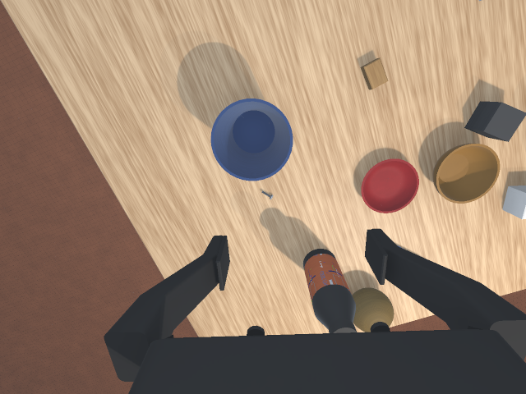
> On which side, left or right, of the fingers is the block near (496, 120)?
For the block near (496, 120), it's right.
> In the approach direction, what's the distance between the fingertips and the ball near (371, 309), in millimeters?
Roughly 204 millimeters ahead of the tips.
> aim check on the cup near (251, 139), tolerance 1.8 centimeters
nope
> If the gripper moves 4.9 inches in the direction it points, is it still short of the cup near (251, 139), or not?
yep
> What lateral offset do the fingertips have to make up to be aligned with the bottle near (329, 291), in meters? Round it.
0.06 meters right to line up with the bottle near (329, 291).
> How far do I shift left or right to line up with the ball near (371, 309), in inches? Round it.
Looks like 5 inches right.
